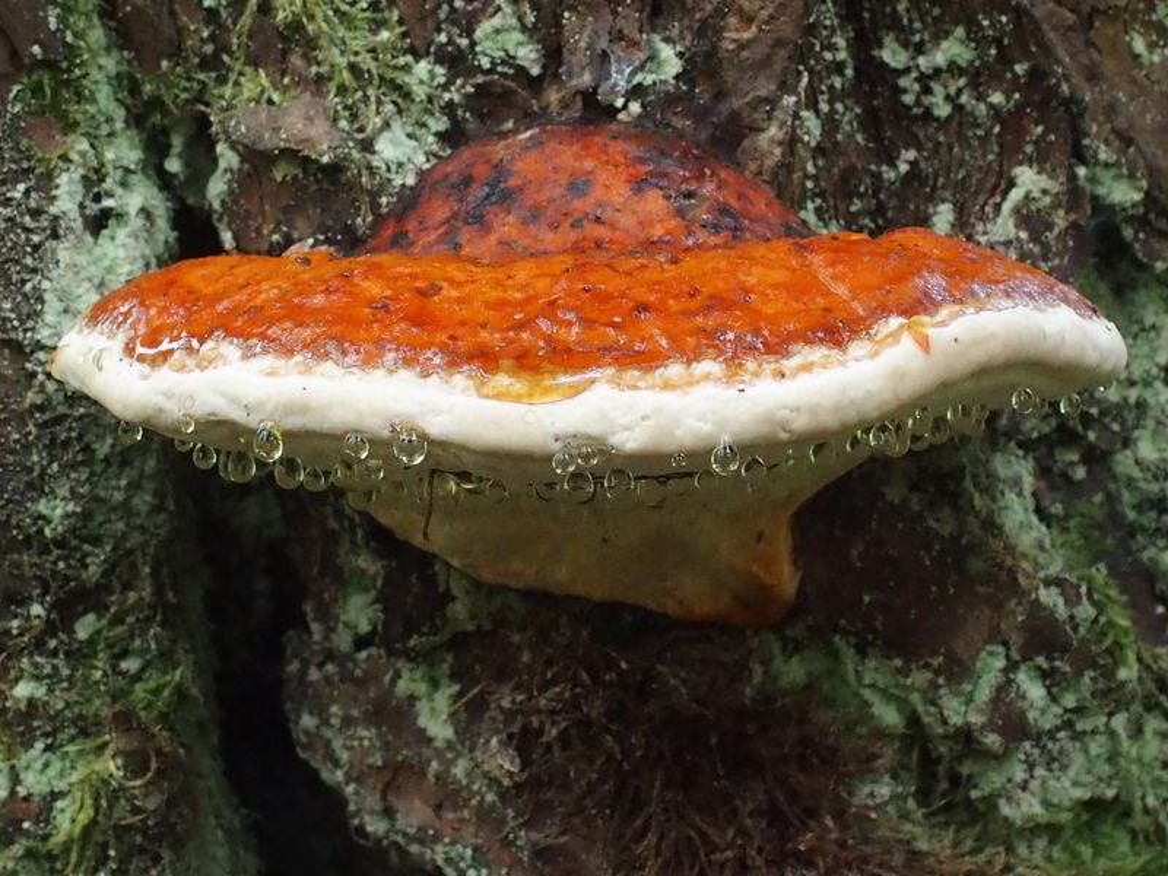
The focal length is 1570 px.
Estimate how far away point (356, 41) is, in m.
0.305
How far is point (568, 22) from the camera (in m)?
0.298
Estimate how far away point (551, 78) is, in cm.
30.1
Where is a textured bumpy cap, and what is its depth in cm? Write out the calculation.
Position in the image: (593, 368)
Endpoints: (53, 368), (1119, 361)
Apparent size = sqrt((1119 - 53)^2 + (368 - 361)^2) = 1066 px
True size: about 15.0 cm
Depth = focal length * true size / apparent size = 1570 * 15.0 / 1066 = 22.1 cm
